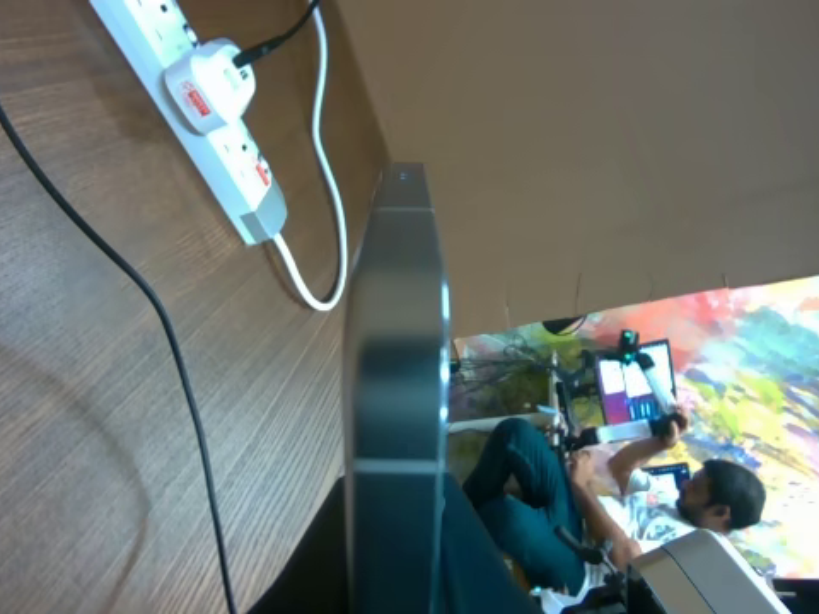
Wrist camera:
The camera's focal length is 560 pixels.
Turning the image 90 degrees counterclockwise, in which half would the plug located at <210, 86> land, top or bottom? bottom
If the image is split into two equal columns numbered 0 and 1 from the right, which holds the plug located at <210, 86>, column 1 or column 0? column 1
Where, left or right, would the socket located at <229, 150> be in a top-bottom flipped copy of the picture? left
